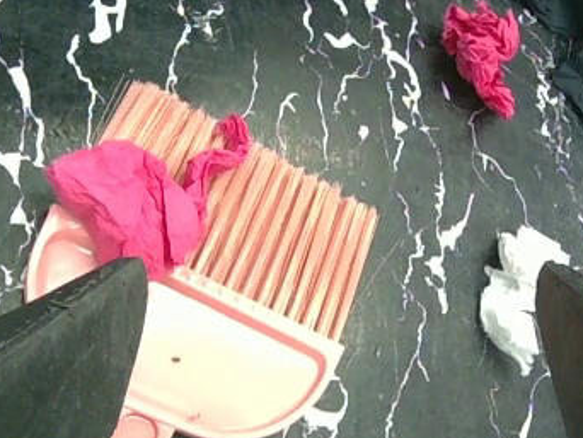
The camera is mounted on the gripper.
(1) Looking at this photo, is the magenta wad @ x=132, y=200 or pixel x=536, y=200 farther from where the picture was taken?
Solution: Pixel x=536, y=200
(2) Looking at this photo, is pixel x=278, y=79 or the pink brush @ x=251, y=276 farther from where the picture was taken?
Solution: Pixel x=278, y=79
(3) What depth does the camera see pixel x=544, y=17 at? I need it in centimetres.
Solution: 38.5 cm
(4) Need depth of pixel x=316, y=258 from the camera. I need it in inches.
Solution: 10.8 in
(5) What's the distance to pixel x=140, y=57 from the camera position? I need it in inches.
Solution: 11.0 in
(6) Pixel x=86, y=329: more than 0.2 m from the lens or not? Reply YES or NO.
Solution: NO
